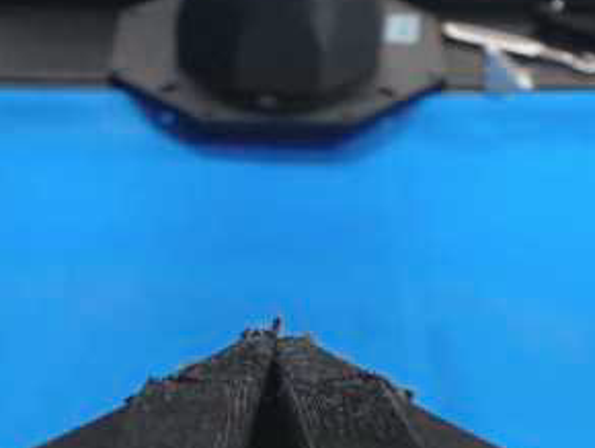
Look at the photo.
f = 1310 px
<question>Which of these is closer to the viewer: the surface at 579,87 or the surface at 534,278?</question>
<answer>surface at 534,278</answer>
<question>camera to the surface at 339,144 distance pls
(Unit: inches) Digits only.</question>
<answer>29.7</answer>
<question>What is the true 3D distance from the surface at 296,251 to the surface at 579,87? (Unit: inches) Digits only.</question>
<answer>10.6</answer>
<question>How far away from the viewer does the surface at 115,303 sit? (Unit: inches) Digits only.</question>
<answer>24.0</answer>
<question>For the log: distance between the surface at 11,93 and the surface at 339,144? (Unit: inches) Digits only.</question>
<answer>7.9</answer>
<question>Compute the depth of the surface at 497,229 in camera coordinates. (Unit: inches) Digits only.</question>
<answer>26.8</answer>
